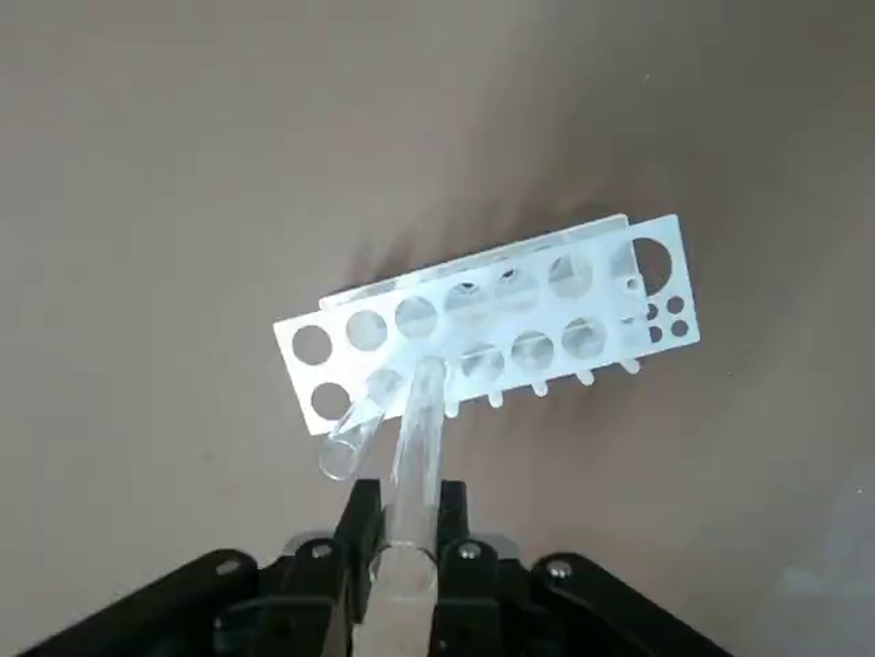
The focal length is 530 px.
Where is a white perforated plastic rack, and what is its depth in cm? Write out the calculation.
Location: (536, 311)
Endpoints: (292, 385), (688, 277)
Span in pixels = √((688 − 292)² + (385 − 277)²) = 410 px
True span ≈ 22.2 cm
Depth = focal length × true span / span in pixels = 530 × 22.2 / 410 = 28.7 cm
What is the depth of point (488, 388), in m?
0.294
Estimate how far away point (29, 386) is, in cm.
41.6
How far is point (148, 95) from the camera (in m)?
0.360
